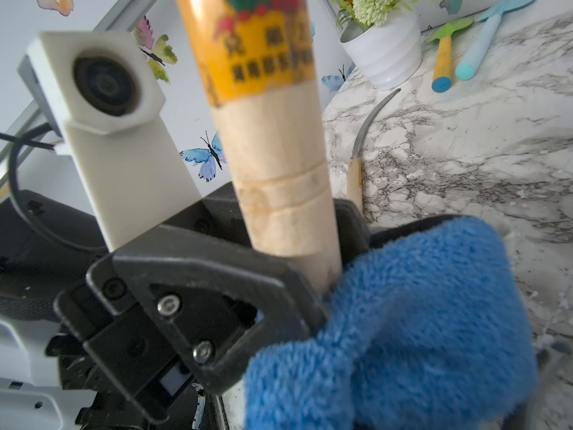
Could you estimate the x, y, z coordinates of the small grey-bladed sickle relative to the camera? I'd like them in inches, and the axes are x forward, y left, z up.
(17.8, -6.0, 7.5)

